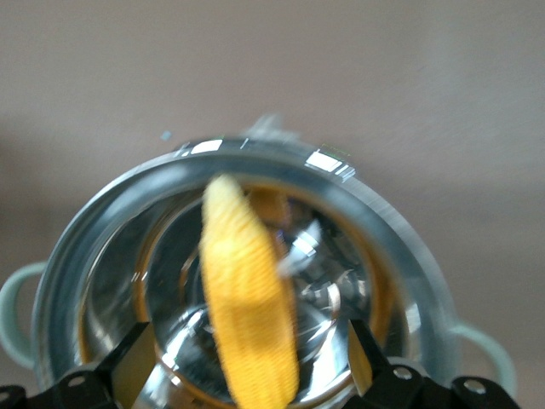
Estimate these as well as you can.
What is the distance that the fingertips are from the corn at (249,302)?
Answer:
about 3.7 centimeters
